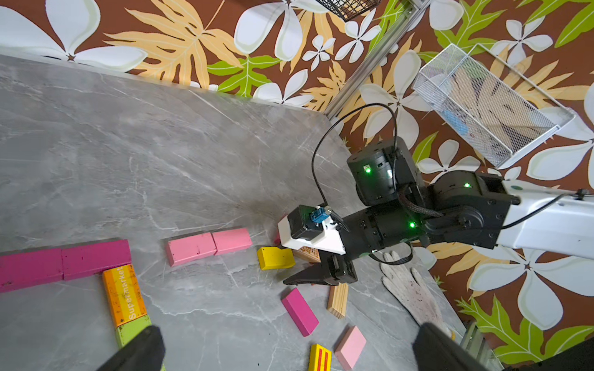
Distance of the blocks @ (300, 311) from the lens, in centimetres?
38.3

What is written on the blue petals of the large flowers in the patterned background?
The petals are white, with no visible writing.

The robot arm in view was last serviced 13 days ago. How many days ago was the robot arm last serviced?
The robot arm was last serviced 13 days ago.

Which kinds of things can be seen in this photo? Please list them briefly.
Blocks, a robot arm, mesh baskets, a glove

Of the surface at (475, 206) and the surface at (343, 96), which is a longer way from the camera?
surface at (343, 96)

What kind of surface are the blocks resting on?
The blocks are resting on a grey surface with a marbled, streaked appearance.

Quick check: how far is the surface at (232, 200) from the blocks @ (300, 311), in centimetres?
20.3

